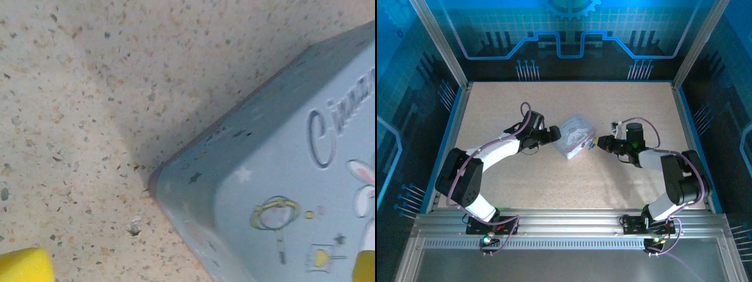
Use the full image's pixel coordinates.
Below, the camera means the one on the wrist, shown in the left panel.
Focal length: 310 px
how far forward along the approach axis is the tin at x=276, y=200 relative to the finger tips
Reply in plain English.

Ignoring sideways offset, the tin at x=276, y=200 is ahead of the fingertips along the approach axis by 0.026 m.

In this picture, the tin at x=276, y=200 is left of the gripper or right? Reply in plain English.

For alignment with the tin at x=276, y=200, the direction of travel is right.

